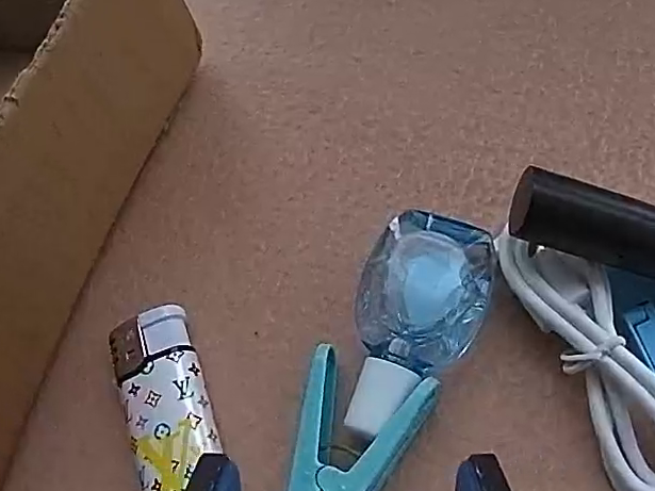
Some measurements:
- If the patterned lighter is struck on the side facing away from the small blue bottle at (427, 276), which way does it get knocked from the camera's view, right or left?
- right
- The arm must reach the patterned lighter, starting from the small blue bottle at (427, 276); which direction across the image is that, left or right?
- left
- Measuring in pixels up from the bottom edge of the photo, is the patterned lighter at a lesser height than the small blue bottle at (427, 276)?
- yes
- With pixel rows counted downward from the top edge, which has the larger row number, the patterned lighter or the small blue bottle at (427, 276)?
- the patterned lighter
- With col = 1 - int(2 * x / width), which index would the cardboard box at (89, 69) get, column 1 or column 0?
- column 1
